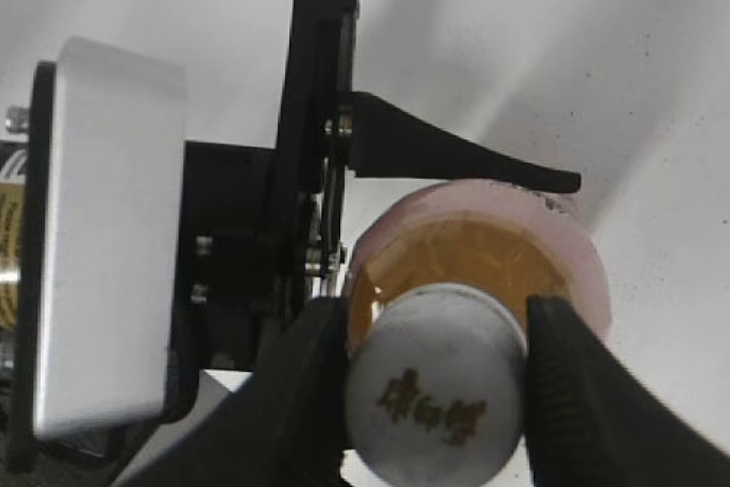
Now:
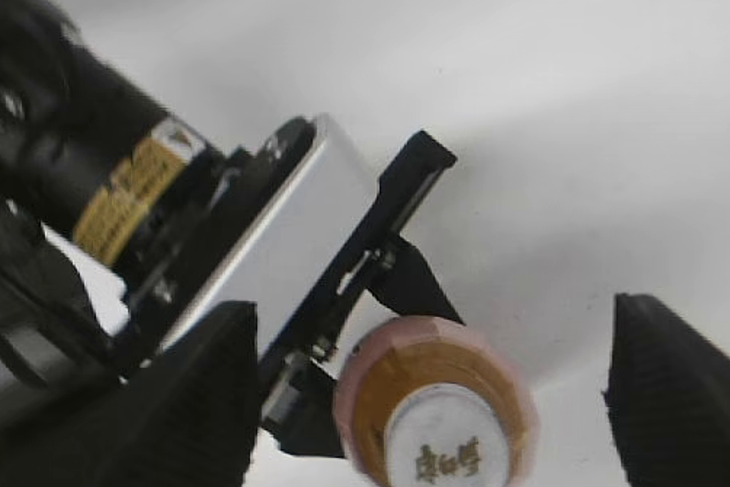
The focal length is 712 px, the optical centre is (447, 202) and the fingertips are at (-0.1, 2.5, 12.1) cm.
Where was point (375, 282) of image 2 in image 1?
[342, 156]
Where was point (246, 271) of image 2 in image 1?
[69, 259]
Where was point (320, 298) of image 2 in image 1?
[284, 220]
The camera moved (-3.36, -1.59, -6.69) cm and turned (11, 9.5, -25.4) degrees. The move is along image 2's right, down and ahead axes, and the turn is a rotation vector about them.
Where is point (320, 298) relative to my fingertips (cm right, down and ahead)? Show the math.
In image 1: (284, 220)
Lens distortion: small
Without the rotation = (284, 220) rotated by (-11, -9.5, 25.4) degrees = (132, 255)
Disparity in x = 132 − 320 = -188 px
Pixels from centre = 132 − 447 = -315 px
Depth = (focal length × move right − pixels from centre × move ahead) / disparity = (712 × (-3.36) − (-315) × (-6.69)) / (-188) = (-2392.32 − 2107.35) / (-188) = -4499.67 / (-188) = 23.9 cm
Right of the camera = (x − centre x) × depth / focal length = (320 − 447) × 23.9 / 712 = -4.3 cm
Down from the camera = (y − centre y) × depth / focal length = (298 − 202) × 23.9 / 712 = 3.2 cm
From the fingertips = (right, down, depth) − fingertips = (-4.3, 3.2, 23.9) − (-0.1, 2.5, 12.1) = (-4.2, 0.7, 11.8) cm
Would closing now pinch that exact spot? no
